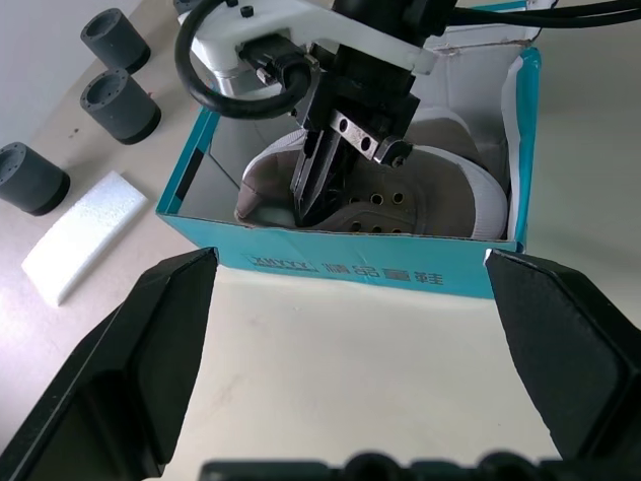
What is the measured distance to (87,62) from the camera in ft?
1.846

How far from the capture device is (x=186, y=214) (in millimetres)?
286

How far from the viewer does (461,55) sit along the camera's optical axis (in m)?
0.246

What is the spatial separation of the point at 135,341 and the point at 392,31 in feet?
0.548

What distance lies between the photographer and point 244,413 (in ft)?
0.895

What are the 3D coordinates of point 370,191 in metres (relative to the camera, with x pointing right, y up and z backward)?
(0.031, 0.030, -0.245)

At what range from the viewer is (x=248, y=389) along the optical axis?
28.0cm

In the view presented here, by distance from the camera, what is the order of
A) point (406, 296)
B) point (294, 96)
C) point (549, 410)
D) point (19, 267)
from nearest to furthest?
point (549, 410) → point (294, 96) → point (406, 296) → point (19, 267)

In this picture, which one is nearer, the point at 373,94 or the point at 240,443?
the point at 373,94

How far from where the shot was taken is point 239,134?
0.322 metres

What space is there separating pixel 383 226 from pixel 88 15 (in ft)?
1.825

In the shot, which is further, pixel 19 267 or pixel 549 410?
pixel 19 267

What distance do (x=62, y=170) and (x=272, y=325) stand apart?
35.8cm

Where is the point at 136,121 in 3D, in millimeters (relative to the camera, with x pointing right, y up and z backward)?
(-207, 135, -445)

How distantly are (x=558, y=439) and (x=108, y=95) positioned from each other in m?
0.486

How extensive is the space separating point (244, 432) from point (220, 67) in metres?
0.226

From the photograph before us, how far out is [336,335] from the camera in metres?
0.277

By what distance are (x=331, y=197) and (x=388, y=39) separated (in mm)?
96

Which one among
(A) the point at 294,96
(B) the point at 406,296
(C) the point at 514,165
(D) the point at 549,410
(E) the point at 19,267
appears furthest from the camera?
(E) the point at 19,267

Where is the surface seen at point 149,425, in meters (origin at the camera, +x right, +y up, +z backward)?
(-0.028, -0.031, -0.065)

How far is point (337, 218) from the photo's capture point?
0.805 feet

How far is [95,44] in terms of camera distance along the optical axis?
1.610 feet

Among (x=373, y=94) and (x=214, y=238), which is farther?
(x=214, y=238)
